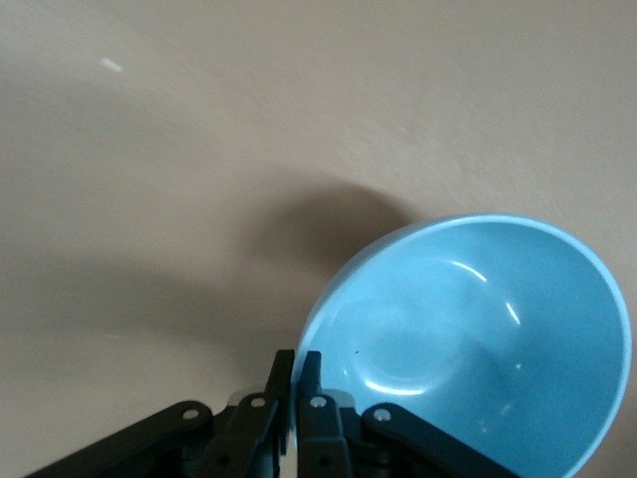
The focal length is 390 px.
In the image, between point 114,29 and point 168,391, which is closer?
point 114,29

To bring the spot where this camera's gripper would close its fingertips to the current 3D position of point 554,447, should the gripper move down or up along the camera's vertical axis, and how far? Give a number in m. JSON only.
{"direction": "down", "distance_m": 0.025}

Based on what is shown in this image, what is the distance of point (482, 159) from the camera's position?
19.1 cm

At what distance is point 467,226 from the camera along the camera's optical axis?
0.164 metres

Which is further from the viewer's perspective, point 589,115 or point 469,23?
point 589,115

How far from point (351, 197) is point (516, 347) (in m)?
0.108

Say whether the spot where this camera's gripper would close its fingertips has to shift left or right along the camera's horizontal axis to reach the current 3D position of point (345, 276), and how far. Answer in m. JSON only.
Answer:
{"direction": "right", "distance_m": 0.019}

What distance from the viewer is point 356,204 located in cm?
18.6

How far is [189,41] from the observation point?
15.6cm

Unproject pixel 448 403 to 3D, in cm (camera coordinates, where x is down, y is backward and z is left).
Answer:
(8.0, -19.1, -6.3)

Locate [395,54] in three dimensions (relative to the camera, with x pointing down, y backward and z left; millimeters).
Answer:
(-84, -171, -33)

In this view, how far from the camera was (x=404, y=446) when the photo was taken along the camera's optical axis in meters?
0.099

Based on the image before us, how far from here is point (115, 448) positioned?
0.097 m

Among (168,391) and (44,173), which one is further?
(168,391)

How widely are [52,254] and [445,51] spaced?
197mm

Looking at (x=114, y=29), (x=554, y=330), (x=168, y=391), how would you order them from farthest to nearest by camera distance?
(x=168, y=391), (x=554, y=330), (x=114, y=29)

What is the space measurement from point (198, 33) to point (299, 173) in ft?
0.230

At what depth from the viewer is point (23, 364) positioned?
17.7cm

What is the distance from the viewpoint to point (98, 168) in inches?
6.37

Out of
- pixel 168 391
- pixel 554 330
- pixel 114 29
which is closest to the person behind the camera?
pixel 114 29

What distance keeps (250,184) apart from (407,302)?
0.304 feet

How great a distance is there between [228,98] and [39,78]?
2.84 inches

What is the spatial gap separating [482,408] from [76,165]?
21.5cm

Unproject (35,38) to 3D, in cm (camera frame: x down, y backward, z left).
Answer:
(-7.8, -14.6, 10.9)

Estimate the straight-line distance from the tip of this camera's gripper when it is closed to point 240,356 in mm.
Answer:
44

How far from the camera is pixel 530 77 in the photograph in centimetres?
18.5

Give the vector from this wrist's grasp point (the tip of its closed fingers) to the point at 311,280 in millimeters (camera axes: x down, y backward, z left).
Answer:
(-44, -28, -5)
